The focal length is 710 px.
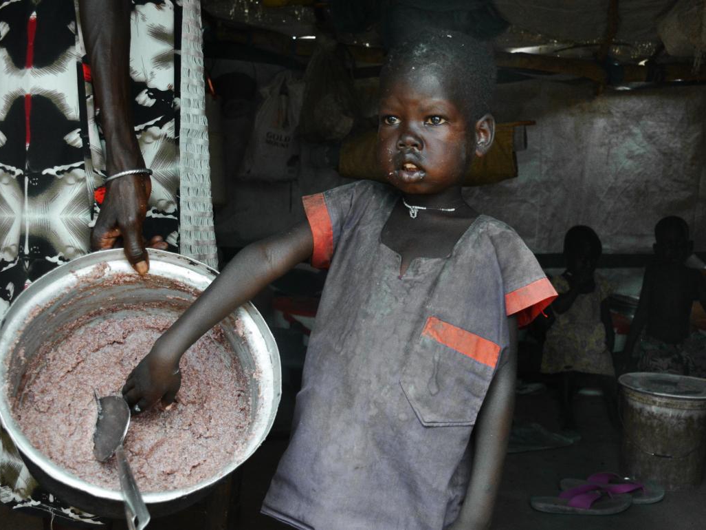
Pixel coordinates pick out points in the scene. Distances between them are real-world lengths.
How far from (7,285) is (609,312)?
3694mm

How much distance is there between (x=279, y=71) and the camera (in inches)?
180

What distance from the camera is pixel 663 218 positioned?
488 centimetres

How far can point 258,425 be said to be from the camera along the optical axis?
1.34 m

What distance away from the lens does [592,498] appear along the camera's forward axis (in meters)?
2.96

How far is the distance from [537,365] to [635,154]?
1.74 metres

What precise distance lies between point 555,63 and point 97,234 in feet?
12.1

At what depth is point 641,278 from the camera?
210 inches

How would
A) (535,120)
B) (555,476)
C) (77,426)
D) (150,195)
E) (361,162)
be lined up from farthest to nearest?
(535,120) > (361,162) > (555,476) > (150,195) > (77,426)

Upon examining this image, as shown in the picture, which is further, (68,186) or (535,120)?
(535,120)

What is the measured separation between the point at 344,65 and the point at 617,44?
5.43 feet

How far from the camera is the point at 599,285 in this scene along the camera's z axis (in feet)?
14.4

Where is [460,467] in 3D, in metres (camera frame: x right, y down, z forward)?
(0.22, 0.42, 1.46)

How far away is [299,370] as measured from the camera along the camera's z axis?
423cm

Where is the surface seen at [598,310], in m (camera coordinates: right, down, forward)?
(1.49, 0.27, 4.32)

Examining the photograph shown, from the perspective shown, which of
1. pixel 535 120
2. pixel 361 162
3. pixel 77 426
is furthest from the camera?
pixel 535 120

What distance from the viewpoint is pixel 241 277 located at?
4.63 ft

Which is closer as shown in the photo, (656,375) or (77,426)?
(77,426)

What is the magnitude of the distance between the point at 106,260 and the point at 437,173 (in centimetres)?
68

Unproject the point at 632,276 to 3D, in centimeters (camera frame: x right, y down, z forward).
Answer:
(209, 8, 532)

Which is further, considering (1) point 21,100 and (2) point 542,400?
(2) point 542,400

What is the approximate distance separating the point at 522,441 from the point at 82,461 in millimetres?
2851

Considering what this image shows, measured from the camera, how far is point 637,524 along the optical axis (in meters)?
2.87
